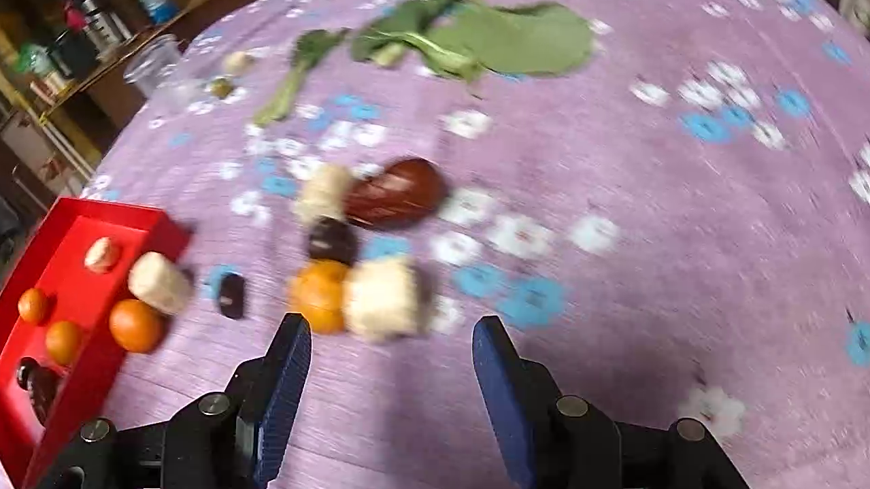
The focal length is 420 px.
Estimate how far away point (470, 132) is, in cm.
23.6
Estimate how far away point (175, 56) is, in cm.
42.2
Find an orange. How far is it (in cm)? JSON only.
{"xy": [136, 324], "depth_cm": 20.7}
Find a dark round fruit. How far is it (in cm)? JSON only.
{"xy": [332, 239], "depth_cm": 19.7}
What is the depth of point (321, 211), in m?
0.212
